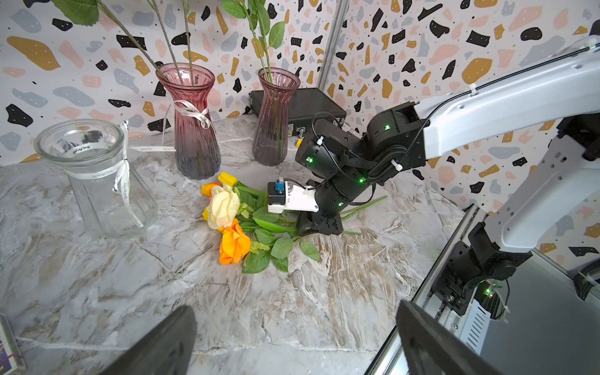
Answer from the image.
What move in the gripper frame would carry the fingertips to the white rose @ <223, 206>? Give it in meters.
0.133 m left, 0.104 m down, 0.275 m forward.

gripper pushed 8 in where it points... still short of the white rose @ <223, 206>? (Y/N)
Y.

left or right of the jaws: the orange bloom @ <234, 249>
Left.

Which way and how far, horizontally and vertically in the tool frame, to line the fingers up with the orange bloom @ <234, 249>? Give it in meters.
0.111 m left, 0.163 m down.

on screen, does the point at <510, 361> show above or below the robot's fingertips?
Below.

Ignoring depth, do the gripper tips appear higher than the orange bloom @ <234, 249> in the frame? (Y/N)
N.

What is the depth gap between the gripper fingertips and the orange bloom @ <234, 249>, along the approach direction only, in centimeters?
23.4 cm.

